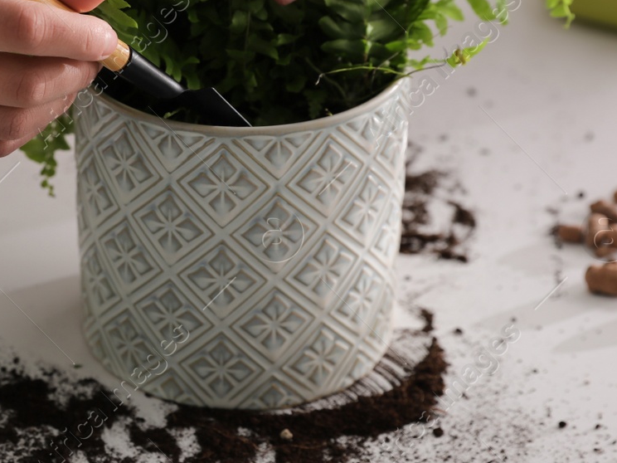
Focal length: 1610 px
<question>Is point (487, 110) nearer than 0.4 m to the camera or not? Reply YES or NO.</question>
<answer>NO</answer>
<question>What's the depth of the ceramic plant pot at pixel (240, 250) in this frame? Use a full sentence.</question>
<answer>From the lens, the ceramic plant pot at pixel (240, 250) is about 0.653 m away.</answer>
